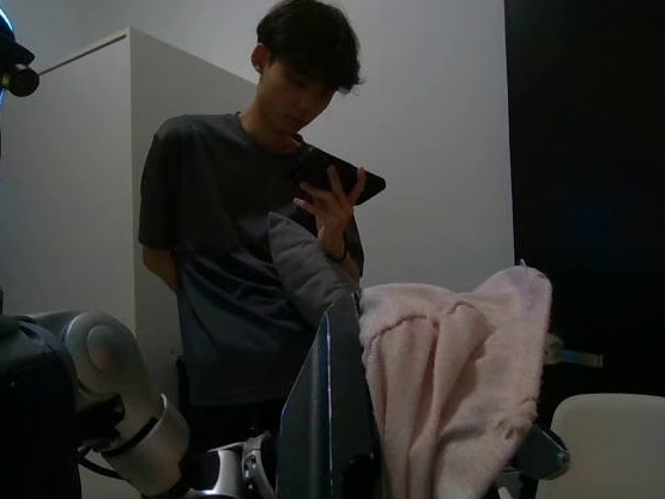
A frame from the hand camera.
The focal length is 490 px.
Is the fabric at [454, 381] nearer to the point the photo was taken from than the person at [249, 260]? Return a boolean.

true

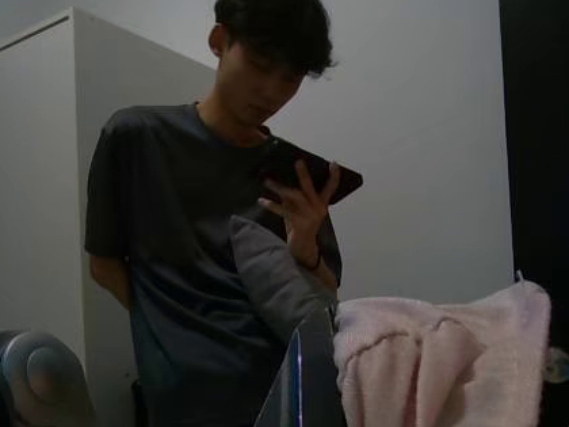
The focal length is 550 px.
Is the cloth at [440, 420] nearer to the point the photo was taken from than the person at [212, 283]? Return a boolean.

true

